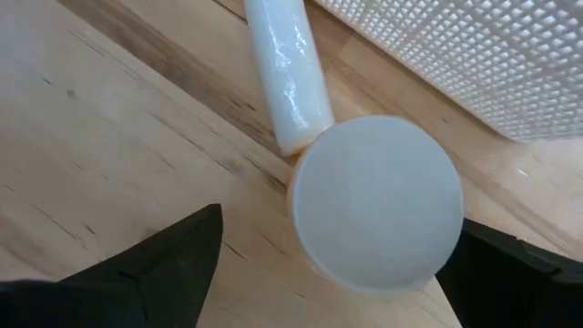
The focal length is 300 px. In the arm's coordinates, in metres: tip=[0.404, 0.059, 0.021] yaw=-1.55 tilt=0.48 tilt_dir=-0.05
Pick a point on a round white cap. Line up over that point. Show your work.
Round white cap: pixel (378, 205)
Going straight down, the gripper lands at: (325, 215)
Gap right in the image ≈ 0.008 m
Gap up in the image ≈ 0.005 m
Image right, in the arm's axes = (cos(yaw), sin(yaw)) = (cos(-1.55), sin(-1.55)) = (0.021, -1.000)
Image up, in the arm's axes = (-sin(yaw), cos(yaw)) = (1.000, 0.021)
Move = gap right × image right + gap up × image up = 0.008 × (0.021, -1.000) + 0.005 × (1.000, 0.021) = (0.005, -0.008) m
Goal = tip + move = (0.404, 0.059) + (0.005, -0.008) = (0.409, 0.051) m
Distance to move = √(0.005² + (-0.008)²) = 0.009 m
Lined up to begin with (within 0.02 m)? 0.009 < 0.02, so yes
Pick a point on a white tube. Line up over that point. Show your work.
White tube: pixel (283, 74)
Going straight down, the gripper lands at: (325, 215)
Gap right in the image ≈ -0.016 m
Gap up in the image ≈ 0.057 m
Image right, in the arm's axes = (cos(yaw), sin(yaw)) = (cos(-1.55), sin(-1.55)) = (0.021, -1.000)
Image up, in the arm's axes = (-sin(yaw), cos(yaw)) = (1.000, 0.021)
Move = gap right × image right + gap up × image up = -0.016 × (0.021, -1.000) + 0.057 × (1.000, 0.021) = (0.057, 0.017) m
Goal = tip + move = (0.404, 0.059) + (0.057, 0.017) = (0.461, 0.076) m
Distance to move = √(0.057² + 0.017²) = 0.059 m
Lined up to begin with (within 0.02 m)? 0.059 ≥ 0.02, so no
